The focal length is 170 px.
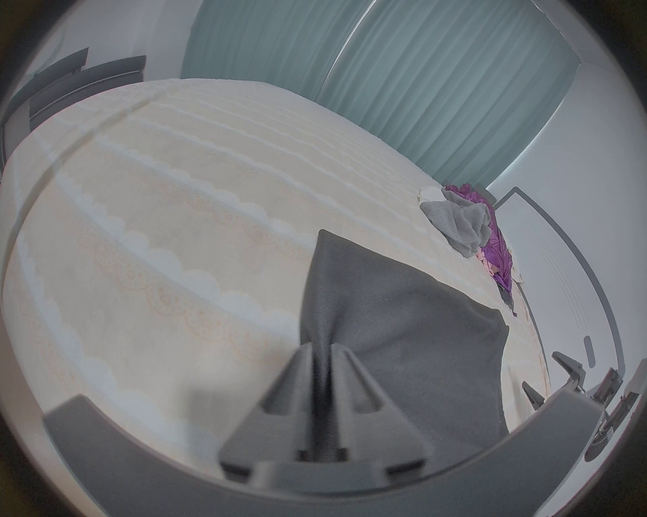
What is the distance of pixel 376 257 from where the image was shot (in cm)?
16.5

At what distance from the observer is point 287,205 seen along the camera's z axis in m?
0.164

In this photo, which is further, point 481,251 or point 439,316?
point 481,251

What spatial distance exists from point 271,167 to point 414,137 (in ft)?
4.976

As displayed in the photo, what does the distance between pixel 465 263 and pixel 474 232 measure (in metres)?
0.075

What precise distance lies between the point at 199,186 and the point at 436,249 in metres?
0.344

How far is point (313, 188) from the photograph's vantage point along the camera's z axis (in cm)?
20.4

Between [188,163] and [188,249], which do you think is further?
[188,163]

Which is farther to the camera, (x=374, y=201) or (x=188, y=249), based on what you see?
(x=374, y=201)

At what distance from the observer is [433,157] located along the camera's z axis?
1.208 metres

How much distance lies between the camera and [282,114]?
37.4 centimetres

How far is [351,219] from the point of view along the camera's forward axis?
7.90 inches

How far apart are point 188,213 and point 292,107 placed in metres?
0.609

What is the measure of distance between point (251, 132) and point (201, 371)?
0.314 meters

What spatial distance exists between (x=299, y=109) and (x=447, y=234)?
62.9 cm

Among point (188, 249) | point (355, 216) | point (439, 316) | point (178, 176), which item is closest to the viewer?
point (188, 249)

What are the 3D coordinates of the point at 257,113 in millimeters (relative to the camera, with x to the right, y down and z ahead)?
(-145, -322, 303)

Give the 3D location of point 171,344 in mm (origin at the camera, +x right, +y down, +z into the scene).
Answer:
(-77, 44, 66)

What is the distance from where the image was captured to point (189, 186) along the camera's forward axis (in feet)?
0.406

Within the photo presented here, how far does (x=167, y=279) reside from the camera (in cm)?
8.2

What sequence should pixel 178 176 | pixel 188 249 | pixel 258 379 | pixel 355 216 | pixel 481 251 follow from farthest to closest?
pixel 481 251
pixel 355 216
pixel 178 176
pixel 188 249
pixel 258 379

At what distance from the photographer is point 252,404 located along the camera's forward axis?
2.70 inches

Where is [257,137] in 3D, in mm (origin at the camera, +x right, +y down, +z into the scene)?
(-101, -189, 229)
